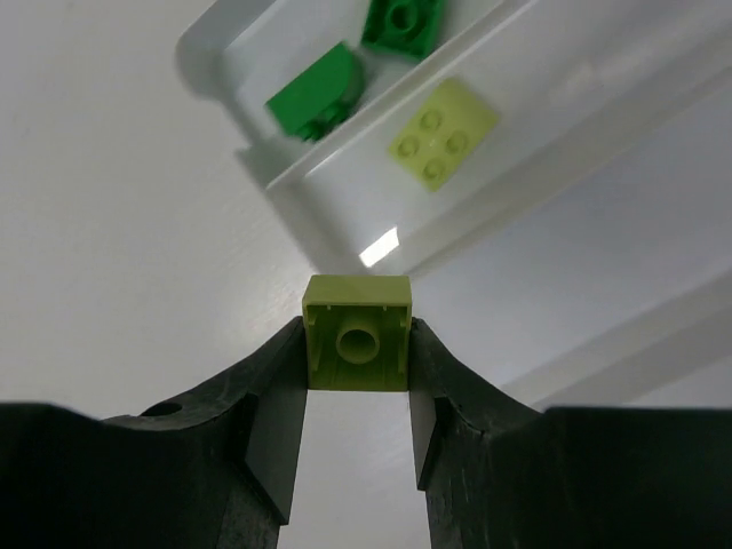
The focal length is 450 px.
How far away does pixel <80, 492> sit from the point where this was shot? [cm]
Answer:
4.0
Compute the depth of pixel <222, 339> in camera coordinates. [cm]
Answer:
28.9
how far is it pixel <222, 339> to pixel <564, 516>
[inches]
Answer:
11.1
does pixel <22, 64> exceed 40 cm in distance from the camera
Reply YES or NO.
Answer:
NO
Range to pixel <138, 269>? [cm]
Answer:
28.8
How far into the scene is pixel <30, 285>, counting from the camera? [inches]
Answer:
12.1
